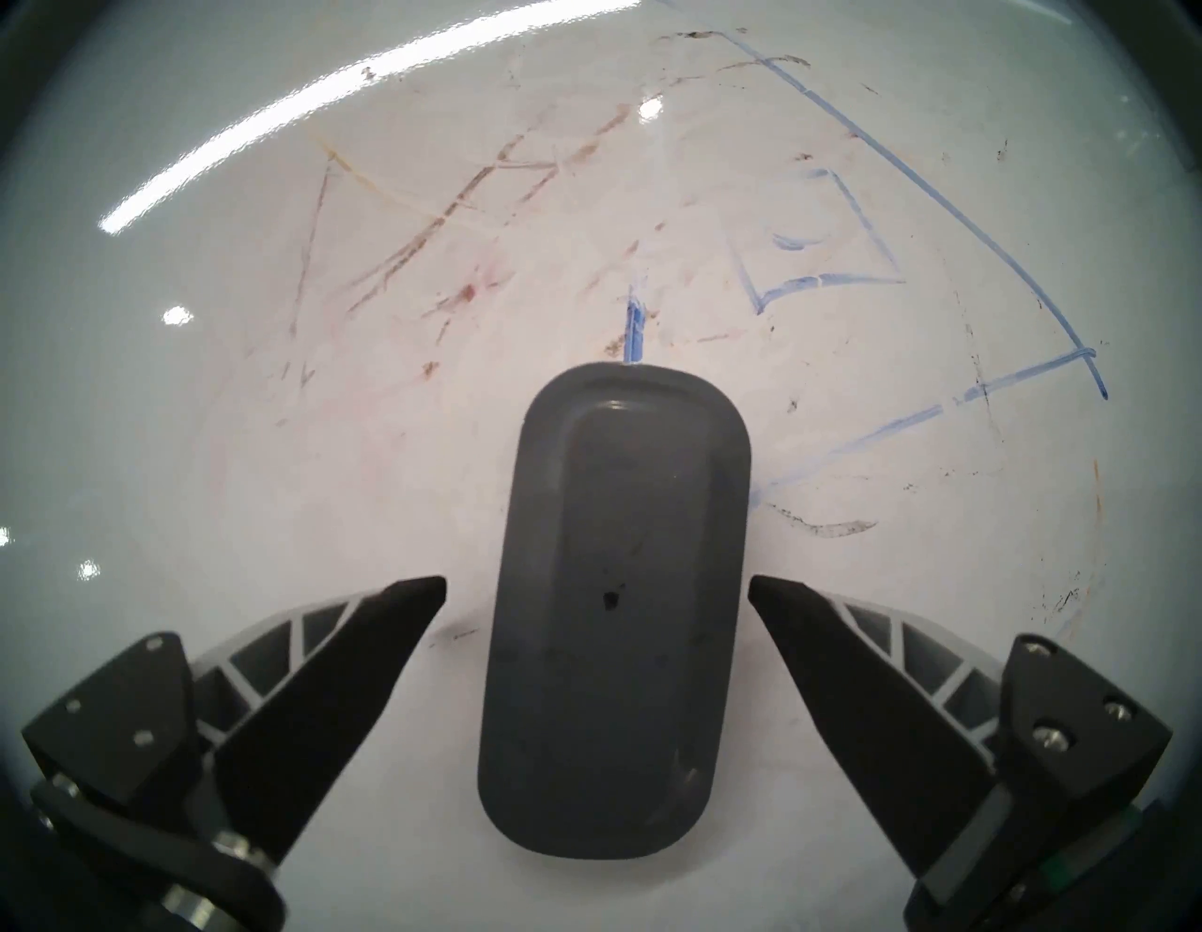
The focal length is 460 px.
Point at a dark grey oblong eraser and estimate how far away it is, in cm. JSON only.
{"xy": [611, 648], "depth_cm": 8.8}
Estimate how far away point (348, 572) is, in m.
0.12
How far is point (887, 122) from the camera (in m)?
0.15
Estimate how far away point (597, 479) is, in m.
0.09
